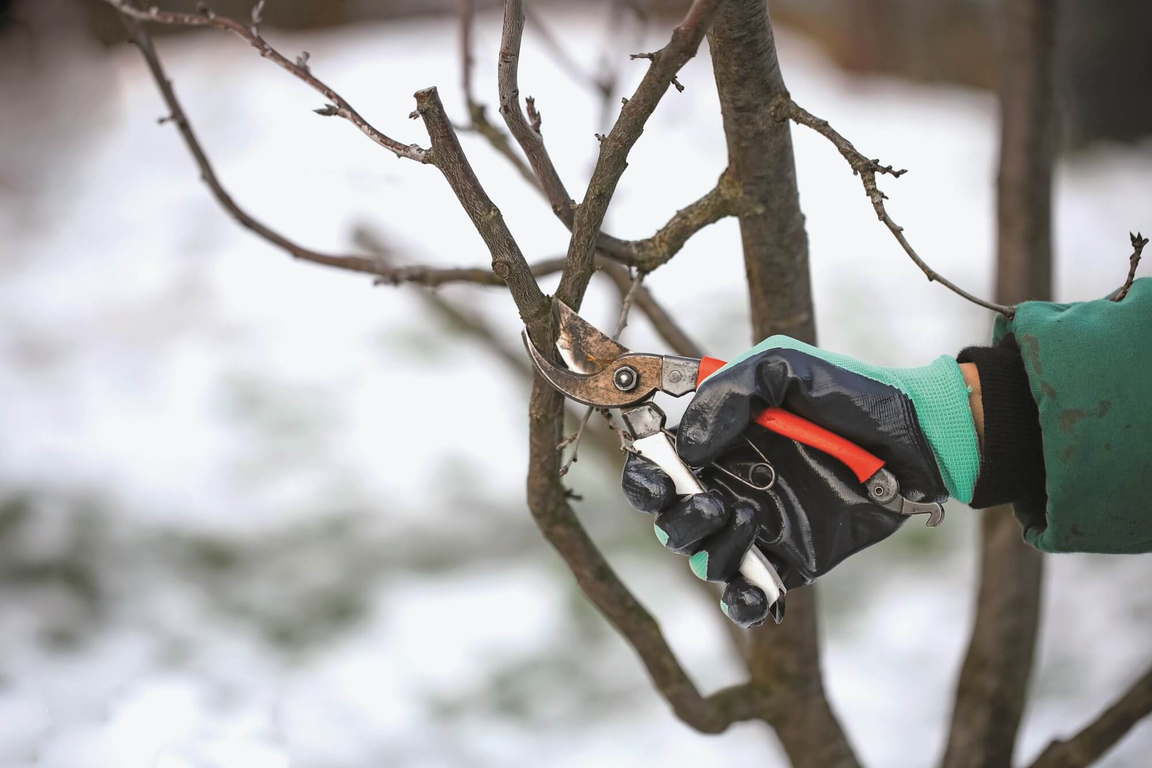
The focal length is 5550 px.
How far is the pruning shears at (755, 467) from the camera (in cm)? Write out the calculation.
Opposite edges: (554, 300), (784, 599)
True size parallel to the image plane ≈ 18.6 cm
Size in pixels = √((784 - 554)² + (599 - 300)²) = 377 px
Distance from the camera = focal length × true size / size in pixels = 5550 × 18.6 / 377 = 273.8 cm
